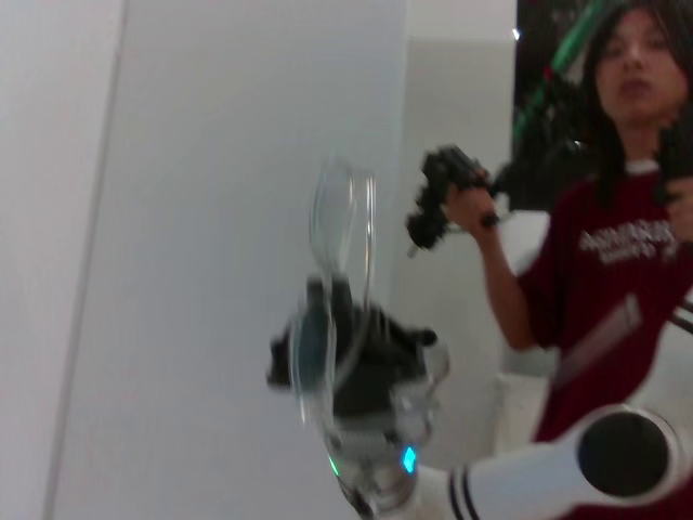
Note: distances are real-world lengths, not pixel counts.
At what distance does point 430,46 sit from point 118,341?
1.539 metres

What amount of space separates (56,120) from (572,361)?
82.3 cm

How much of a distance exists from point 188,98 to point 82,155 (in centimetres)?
15.8

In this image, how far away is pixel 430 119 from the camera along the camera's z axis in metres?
2.000

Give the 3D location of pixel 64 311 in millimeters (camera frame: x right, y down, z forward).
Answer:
(-332, 59, 802)

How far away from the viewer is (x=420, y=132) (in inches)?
78.53

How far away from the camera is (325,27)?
0.908 metres

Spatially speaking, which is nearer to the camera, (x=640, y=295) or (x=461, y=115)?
(x=640, y=295)

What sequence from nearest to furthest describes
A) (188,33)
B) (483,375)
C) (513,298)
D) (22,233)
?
(22,233), (188,33), (513,298), (483,375)

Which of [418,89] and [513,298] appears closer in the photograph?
[513,298]

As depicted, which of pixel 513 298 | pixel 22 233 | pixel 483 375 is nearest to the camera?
pixel 22 233

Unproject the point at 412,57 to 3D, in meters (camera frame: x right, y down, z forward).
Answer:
(0.223, -0.630, 2.037)

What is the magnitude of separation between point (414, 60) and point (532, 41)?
3.343 m

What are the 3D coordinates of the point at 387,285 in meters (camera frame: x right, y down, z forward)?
(0.061, 0.029, 0.847)

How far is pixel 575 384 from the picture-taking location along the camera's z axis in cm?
104.3

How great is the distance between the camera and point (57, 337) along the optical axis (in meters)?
0.791

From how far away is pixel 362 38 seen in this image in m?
0.906

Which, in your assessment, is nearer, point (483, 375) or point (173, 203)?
point (173, 203)

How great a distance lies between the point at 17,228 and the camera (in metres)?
0.694

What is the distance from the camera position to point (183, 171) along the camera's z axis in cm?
86.5

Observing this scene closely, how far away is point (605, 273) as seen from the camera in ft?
3.429

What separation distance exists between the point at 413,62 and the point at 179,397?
151.3cm

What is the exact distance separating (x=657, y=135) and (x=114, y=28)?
0.829 m
